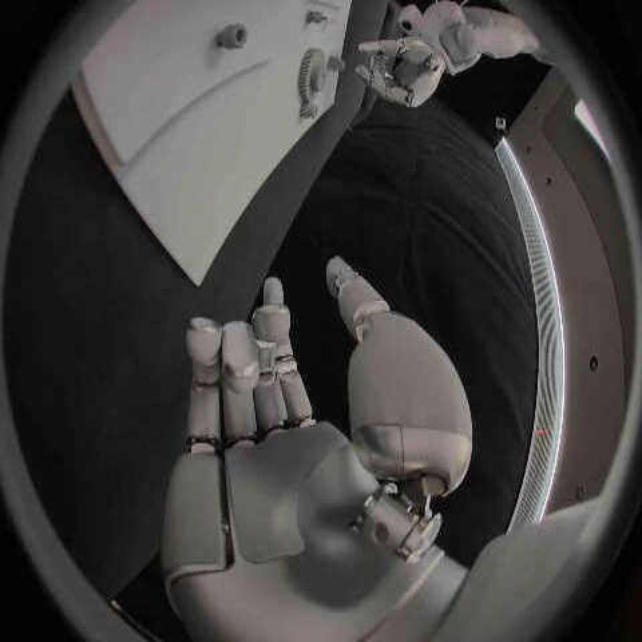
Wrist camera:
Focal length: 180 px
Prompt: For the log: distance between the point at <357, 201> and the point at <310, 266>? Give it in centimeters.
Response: 35.1 cm

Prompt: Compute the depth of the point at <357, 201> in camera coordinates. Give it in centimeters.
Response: 72.7 cm

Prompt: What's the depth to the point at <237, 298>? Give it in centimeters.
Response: 26.1 cm

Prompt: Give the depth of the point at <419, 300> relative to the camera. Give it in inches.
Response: 25.5 in

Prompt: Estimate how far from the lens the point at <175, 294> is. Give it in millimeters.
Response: 129 mm

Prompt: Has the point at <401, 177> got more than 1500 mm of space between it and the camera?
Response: No

